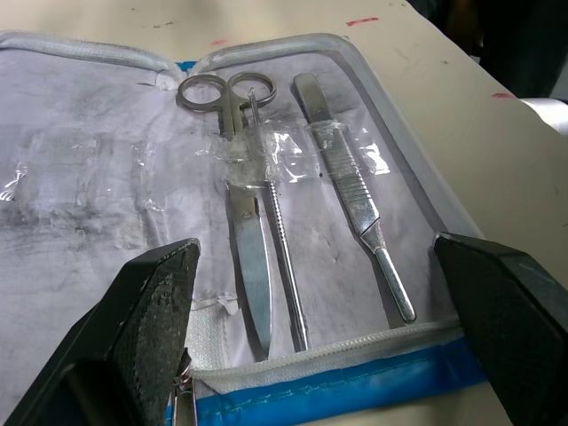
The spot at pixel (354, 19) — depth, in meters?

0.209 m

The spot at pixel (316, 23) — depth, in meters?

0.205 m

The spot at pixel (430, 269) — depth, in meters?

0.097 m

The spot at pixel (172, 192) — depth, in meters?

0.116 m

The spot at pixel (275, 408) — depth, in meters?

0.080 m

